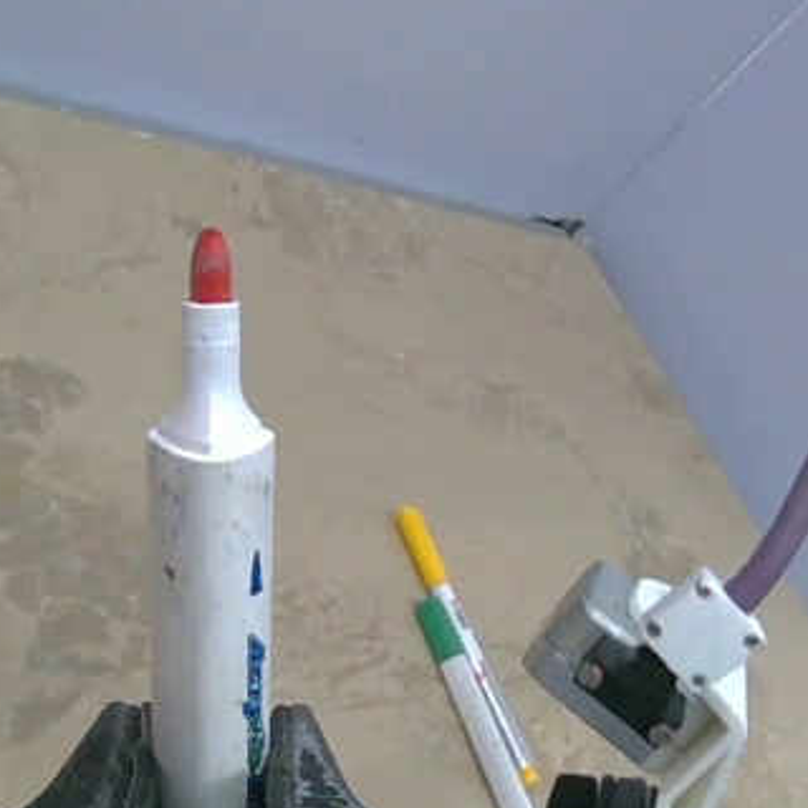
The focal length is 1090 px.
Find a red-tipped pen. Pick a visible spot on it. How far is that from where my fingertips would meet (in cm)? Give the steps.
Where the fingertips would meet: at (224, 723), depth ~ 14.8 cm
Red-tipped pen: at (215, 564), depth ~ 10.6 cm
Forward = object depth - fingertip depth = 10.6 - 14.8 = -4.2 cm
Right of the fingertips ~ 0.1 cm
Down from the fingertips ~ -2.2 cm
Total distance = sqrt(forward**2 + right**2 + down**2) = sqrt((-4.2)**2 + 0.1**2 + (-2.2)**2) = 4.7 cm
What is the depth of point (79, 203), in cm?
53.3
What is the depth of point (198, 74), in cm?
62.4
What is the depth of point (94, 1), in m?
0.56
